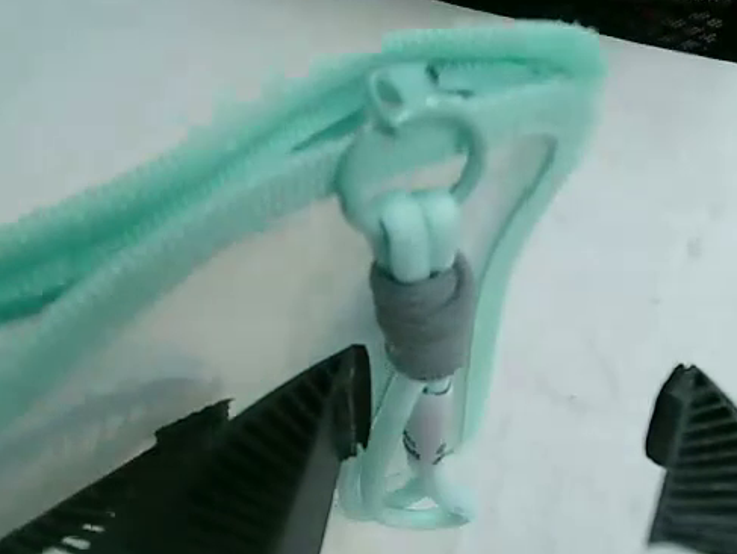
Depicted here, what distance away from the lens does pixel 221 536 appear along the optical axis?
91mm

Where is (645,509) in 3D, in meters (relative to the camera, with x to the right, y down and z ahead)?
(0.107, 0.090, 0.266)

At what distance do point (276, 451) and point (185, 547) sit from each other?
0.075ft

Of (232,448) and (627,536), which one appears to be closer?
(232,448)

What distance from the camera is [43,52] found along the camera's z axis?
0.434 metres

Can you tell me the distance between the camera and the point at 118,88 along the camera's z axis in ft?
1.354

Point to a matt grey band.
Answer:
(421, 320)

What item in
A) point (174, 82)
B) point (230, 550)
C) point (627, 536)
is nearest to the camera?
point (230, 550)

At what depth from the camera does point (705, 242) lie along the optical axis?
33.1 centimetres

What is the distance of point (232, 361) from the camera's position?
31.0 cm

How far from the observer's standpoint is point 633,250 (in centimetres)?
33.2

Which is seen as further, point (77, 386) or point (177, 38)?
point (177, 38)

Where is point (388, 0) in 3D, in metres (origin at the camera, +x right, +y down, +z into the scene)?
(0.013, -0.181, 0.447)

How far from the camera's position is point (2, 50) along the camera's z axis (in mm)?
437

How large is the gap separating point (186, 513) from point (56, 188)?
32.1 centimetres

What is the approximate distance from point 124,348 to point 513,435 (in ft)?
0.579

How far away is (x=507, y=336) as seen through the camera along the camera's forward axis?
310 mm

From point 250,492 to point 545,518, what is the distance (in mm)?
198
